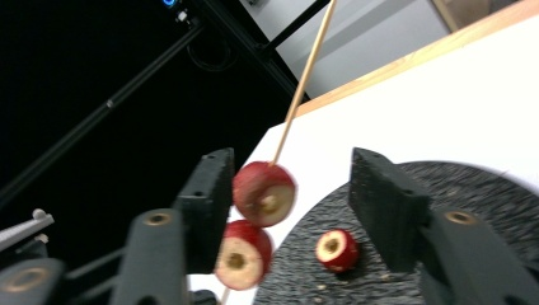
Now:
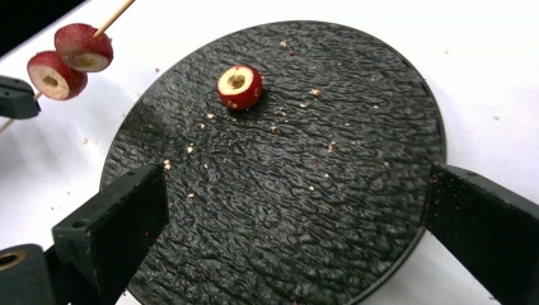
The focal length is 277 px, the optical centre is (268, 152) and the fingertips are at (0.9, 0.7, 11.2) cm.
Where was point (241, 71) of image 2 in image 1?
[333, 235]
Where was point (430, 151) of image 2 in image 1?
out of view
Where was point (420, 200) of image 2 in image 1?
out of view
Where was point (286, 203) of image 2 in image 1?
out of view
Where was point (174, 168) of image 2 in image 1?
out of view
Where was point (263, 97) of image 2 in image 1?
[361, 250]
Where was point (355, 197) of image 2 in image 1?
out of view
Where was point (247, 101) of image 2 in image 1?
[347, 260]
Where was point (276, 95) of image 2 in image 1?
[371, 244]
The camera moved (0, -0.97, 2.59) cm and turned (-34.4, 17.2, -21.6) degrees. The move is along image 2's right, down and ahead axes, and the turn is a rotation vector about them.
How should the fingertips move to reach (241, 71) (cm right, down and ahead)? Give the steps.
Same point in image 1: (333, 235)
Lens distortion: small
Corrected for the turn = (333, 235) rotated by (34.4, -17.2, 21.6) degrees = (246, 68)
Shift in x = 246 − 241 = 5 px, too small to triangulate
Depth by eye ≈ 18.8 cm
Right of the camera = (x − centre x) × depth / focal length = (241 − 268) × 18.8 / 277 = -1.8 cm
Down from the camera = (y − centre y) × depth / focal length = (71 − 152) × 18.8 / 277 = -5.5 cm
Offset = (right, down, depth) − fingertips = (-1.8, -5.5, 18.8) − (0.9, 0.7, 11.2) = (-2.7, -6.2, 7.6) cm
Between the fingers? no
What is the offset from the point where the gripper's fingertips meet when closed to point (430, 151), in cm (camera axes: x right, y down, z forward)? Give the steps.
Same point in image 1: out of view, so can't triangulate
Depth by eye ≈ 13.4 cm
Right of the camera = (x − centre x) × depth / focal length = (430 − 268) × 13.4 / 277 = 7.8 cm
Down from the camera = (y − centre y) × depth / focal length = (151 − 152) × 13.4 / 277 = 0.0 cm
Offset = (right, down, depth) − fingertips = (7.8, 0.0, 13.4) − (0.9, 0.7, 11.2) = (6.9, -0.7, 2.2) cm
Between the fingers? no
